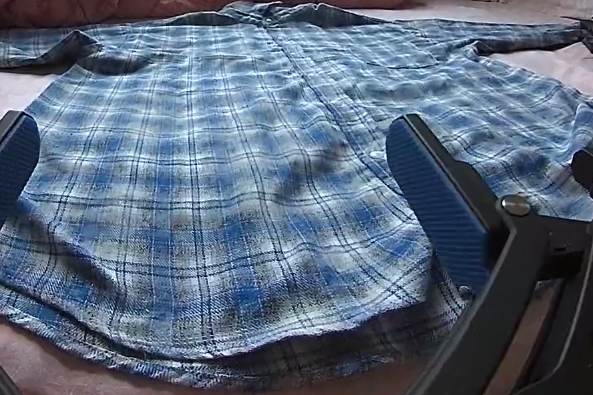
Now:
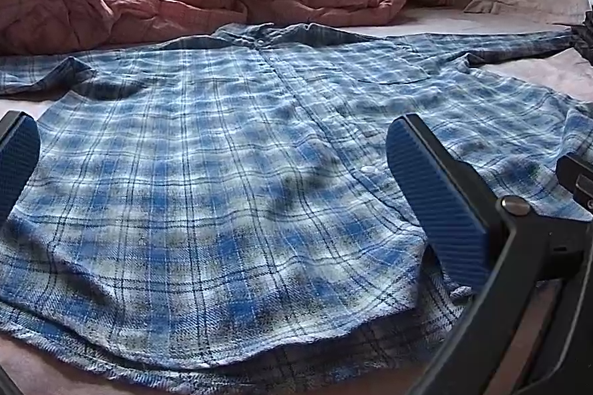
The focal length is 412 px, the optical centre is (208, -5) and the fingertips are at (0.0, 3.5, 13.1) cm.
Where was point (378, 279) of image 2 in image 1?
[388, 270]
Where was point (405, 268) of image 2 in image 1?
[415, 260]
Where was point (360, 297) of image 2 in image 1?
[369, 289]
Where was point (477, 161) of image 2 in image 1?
[486, 151]
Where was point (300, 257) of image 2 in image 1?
[308, 244]
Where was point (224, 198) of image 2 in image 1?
[230, 180]
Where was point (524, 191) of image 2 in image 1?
[533, 185]
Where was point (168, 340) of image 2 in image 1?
[170, 328]
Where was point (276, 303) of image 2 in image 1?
[283, 292]
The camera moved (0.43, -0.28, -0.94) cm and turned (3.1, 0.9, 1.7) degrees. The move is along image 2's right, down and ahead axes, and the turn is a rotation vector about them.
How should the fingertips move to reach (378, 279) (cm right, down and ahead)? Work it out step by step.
In image 1: (388, 270)
Lens distortion: too large to triangulate
Estimated depth: about 16.2 cm
Right of the camera: about 8.8 cm
Down from the camera: about 14.7 cm
From the fingertips = (right, down, depth) - fingertips = (8.8, 14.7, 16.2) - (0.0, 3.5, 13.1) = (8.8, 11.2, 3.1) cm
Between the fingers? no
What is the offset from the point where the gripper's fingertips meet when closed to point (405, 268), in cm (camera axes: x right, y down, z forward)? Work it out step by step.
In image 1: (415, 260)
Lens distortion: too large to triangulate
Estimated depth: about 16.3 cm
Right of the camera: about 10.4 cm
Down from the camera: about 14.4 cm
From the fingertips = (right, down, depth) - fingertips = (10.4, 14.4, 16.3) - (0.0, 3.5, 13.1) = (10.4, 10.9, 3.2) cm
Between the fingers? no
